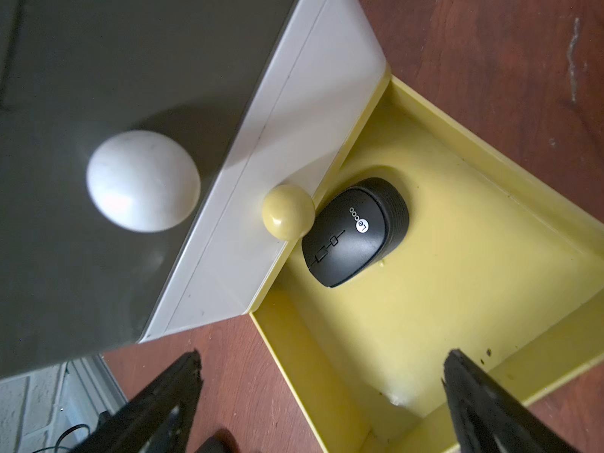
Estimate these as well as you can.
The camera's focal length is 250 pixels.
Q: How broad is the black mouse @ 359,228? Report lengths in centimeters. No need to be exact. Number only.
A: 6
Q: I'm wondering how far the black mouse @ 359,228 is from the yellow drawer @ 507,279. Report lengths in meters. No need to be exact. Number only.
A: 0.10
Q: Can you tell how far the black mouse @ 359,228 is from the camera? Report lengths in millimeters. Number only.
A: 189
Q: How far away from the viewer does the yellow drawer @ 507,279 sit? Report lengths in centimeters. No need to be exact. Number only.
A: 17
